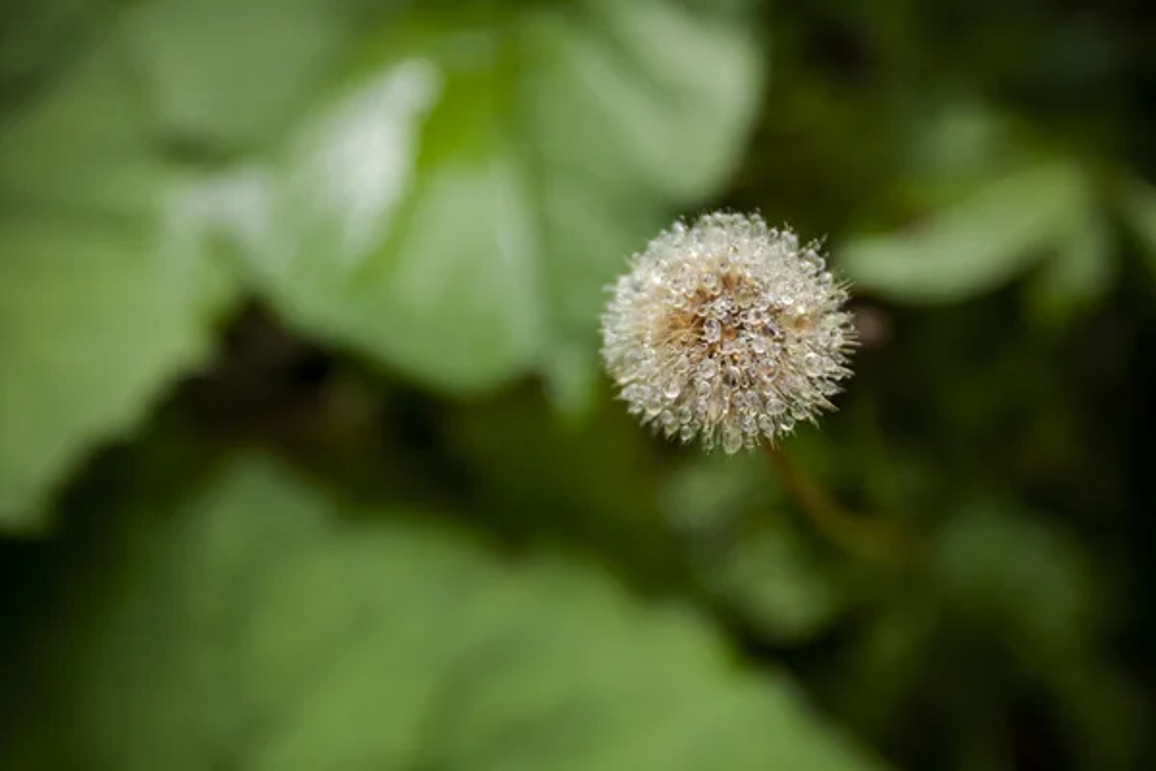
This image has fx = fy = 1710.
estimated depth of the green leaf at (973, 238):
32.5 cm
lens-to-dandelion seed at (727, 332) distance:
23.2 cm
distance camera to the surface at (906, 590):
37.1 cm
